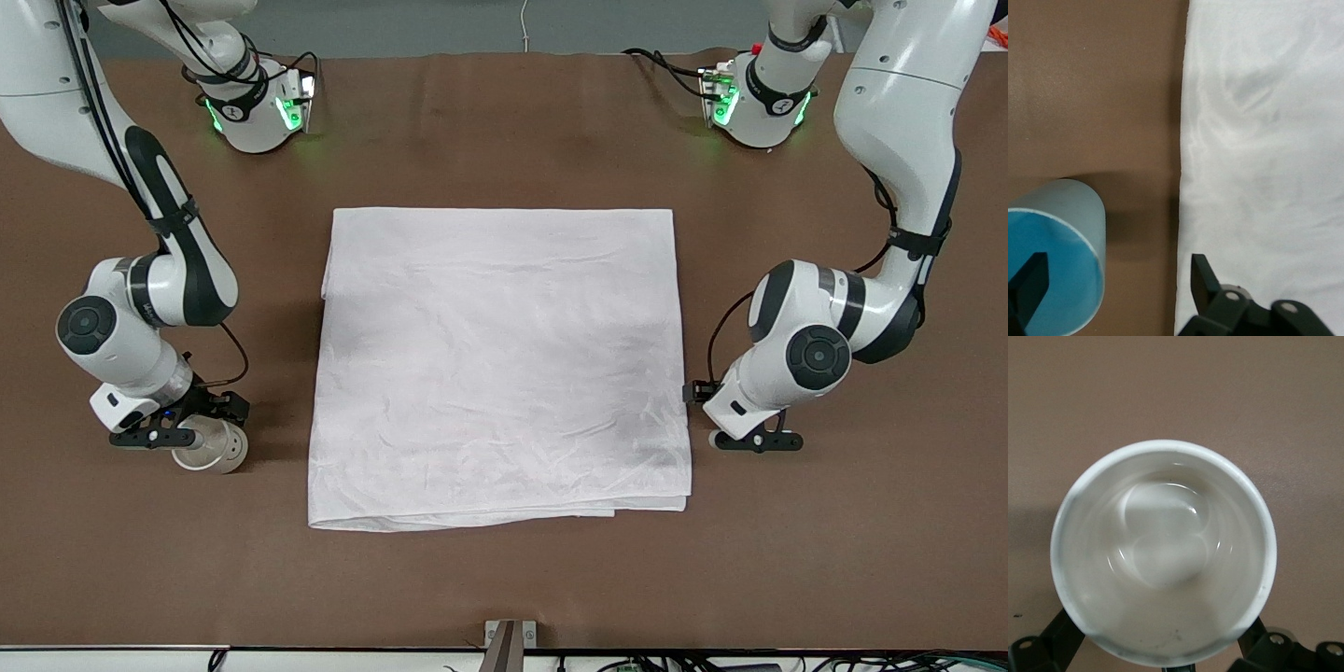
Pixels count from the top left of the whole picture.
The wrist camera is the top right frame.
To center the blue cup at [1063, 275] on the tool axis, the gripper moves thirty-nine millimetres to the left and eleven millimetres down.
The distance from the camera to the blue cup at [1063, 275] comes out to one hundred eighty-three millimetres.
